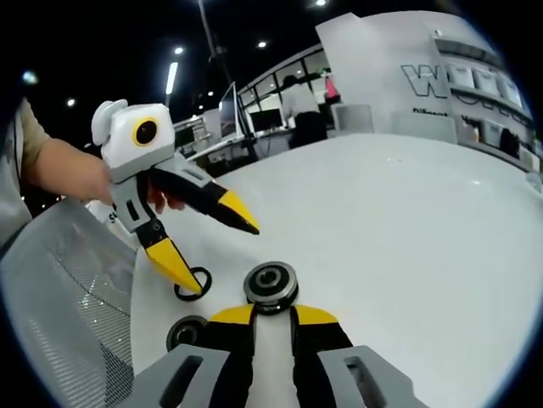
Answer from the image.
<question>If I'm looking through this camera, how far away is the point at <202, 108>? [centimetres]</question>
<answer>The point at <202, 108> sits about 385.1 centimetres away.</answer>
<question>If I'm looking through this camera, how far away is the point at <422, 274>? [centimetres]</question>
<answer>The point at <422, 274> sits about 10.8 centimetres away.</answer>
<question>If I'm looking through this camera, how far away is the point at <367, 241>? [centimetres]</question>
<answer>The point at <367, 241> sits about 16.6 centimetres away.</answer>
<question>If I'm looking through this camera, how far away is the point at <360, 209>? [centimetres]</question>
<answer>The point at <360, 209> sits about 21.9 centimetres away.</answer>
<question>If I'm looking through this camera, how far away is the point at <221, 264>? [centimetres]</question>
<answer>The point at <221, 264> sits about 18.9 centimetres away.</answer>
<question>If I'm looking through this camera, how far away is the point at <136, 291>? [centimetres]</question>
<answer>The point at <136, 291> sits about 16.7 centimetres away.</answer>
